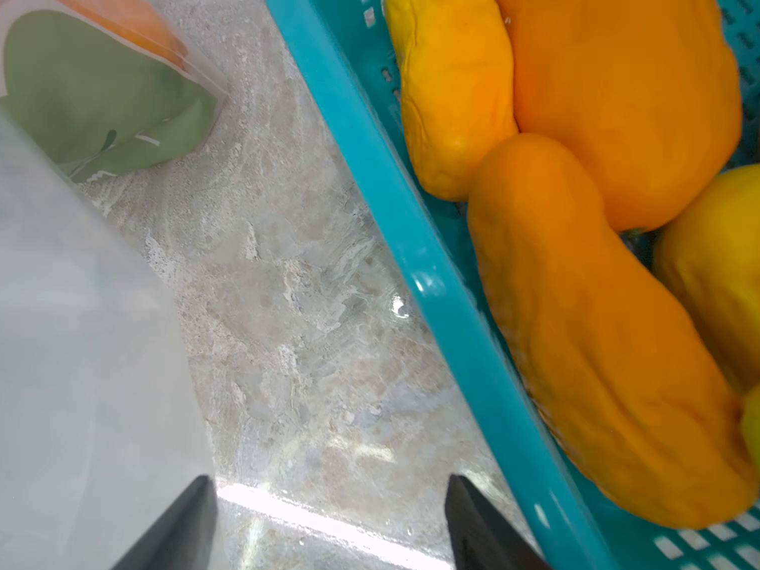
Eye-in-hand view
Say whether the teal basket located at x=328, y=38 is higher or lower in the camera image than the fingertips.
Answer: higher
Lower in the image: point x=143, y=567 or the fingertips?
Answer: point x=143, y=567
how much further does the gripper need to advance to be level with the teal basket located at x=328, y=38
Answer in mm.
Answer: approximately 77 mm
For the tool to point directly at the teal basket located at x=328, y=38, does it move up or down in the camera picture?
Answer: up
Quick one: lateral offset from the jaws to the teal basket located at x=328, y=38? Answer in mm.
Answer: left by 4 mm
